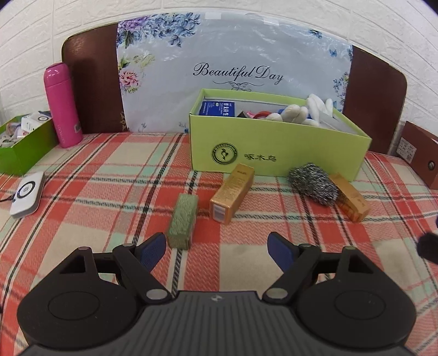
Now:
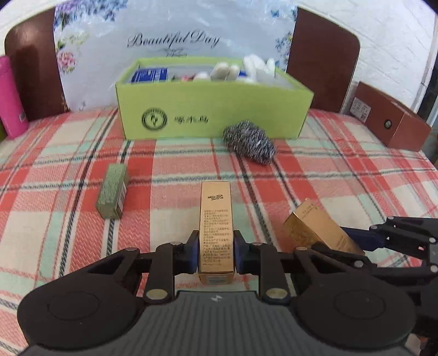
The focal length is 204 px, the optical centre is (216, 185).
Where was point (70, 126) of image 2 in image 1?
[130, 147]
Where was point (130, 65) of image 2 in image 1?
[195, 94]
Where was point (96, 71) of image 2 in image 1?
[160, 95]
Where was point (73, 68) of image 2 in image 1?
[136, 88]
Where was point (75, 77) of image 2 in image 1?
[137, 98]
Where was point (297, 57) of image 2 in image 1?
[352, 98]
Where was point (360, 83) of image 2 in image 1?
[406, 122]
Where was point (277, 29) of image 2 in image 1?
[335, 69]
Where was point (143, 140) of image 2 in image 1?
[210, 173]
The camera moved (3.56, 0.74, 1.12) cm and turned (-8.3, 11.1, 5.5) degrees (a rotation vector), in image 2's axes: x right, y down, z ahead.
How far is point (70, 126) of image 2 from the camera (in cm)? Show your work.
Match in image 1: (130, 147)
Lens distortion: too large to triangulate
Depth by eye ≈ 29.4 cm
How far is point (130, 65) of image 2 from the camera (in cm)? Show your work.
Match in image 1: (195, 94)
Lens distortion: too large to triangulate
Depth by eye ≈ 31.7 cm
